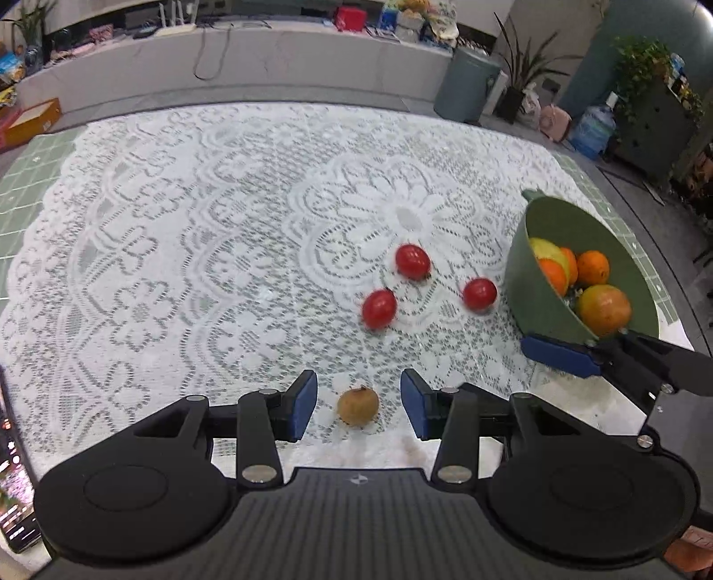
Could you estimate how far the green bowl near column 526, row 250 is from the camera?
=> About 25.1 cm.
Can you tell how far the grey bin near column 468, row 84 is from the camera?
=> About 131.4 cm.
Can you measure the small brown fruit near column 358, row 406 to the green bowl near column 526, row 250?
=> About 18.4 cm.
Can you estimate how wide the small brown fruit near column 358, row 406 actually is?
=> About 2.9 cm.
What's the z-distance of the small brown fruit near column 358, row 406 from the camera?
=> About 20.9 cm.
